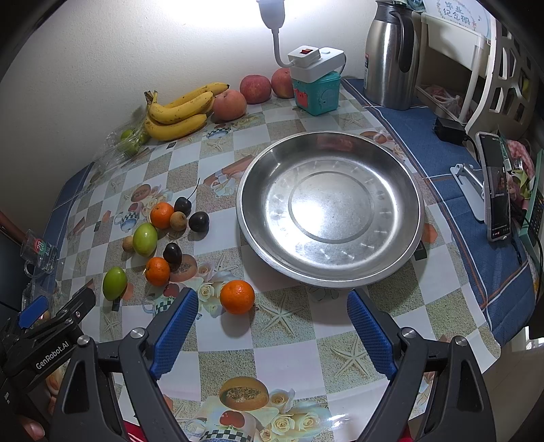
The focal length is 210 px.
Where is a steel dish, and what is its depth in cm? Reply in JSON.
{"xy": [413, 190], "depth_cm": 21.9}
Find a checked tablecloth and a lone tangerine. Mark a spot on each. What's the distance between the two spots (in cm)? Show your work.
Checked tablecloth: pixel (282, 360), depth ≈ 18.8 cm
Lone tangerine: pixel (237, 296), depth ≈ 19.8 cm
Offset across the image ≈ 8.2 cm
Depth offset = 19.8 − 18.8 = 1.0 cm
Distance = √(offset across the image² + depth offset²) = √(8.2² + 1.0²) = 8.3 cm
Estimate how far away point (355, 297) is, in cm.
9.8
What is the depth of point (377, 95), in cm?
35.4
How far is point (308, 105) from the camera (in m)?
0.352
